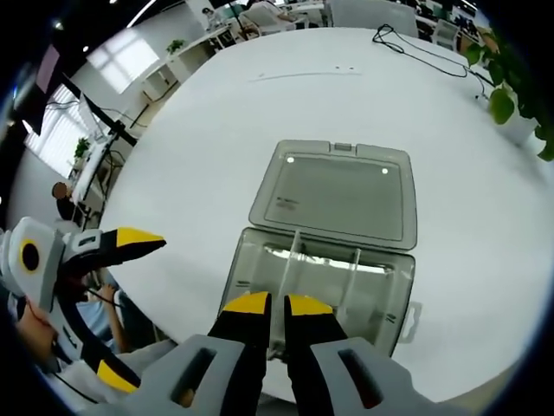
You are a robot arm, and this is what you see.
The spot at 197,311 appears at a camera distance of 8in.
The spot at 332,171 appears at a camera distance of 8in.
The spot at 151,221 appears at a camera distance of 12in.
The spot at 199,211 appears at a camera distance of 10in.
